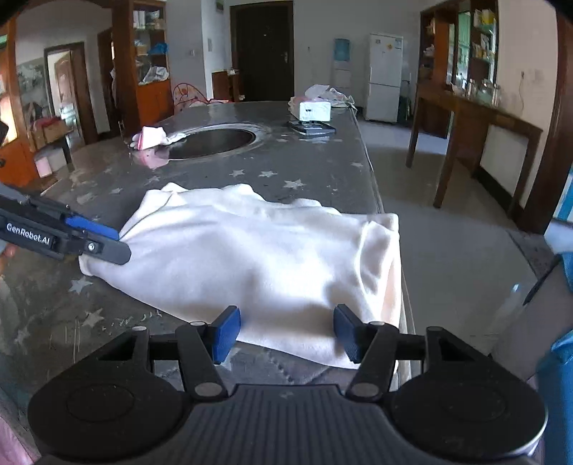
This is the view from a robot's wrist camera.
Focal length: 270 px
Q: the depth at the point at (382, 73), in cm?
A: 310.1cm.
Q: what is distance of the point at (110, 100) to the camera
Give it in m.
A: 3.186m.
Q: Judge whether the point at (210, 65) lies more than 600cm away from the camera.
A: Nope.
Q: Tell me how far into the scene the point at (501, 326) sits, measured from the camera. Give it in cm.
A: 87.5cm.
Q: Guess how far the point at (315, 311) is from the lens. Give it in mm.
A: 158mm.
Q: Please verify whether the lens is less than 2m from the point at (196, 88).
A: Nope.
